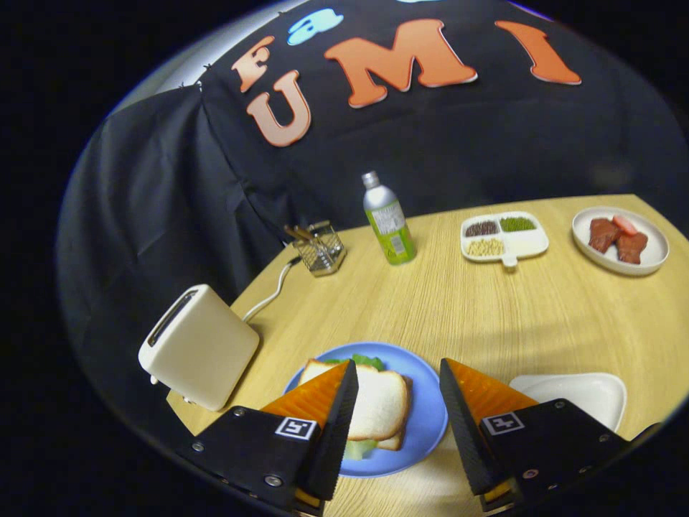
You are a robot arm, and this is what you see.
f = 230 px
Query: The leafy greens located at (x=366, y=360) to the surface at (x=366, y=321), how far?
A: 11 centimetres B: 17 centimetres
Result: A
Query: How far is the surface at (x=240, y=287) from the blue plate located at (x=429, y=416)?
A: 111 centimetres B: 221 centimetres
Result: A
Query: Is the leafy greens located at (x=366, y=360) at a shallower depth than the blue plate located at (x=429, y=416)?
A: No B: Yes
Result: A
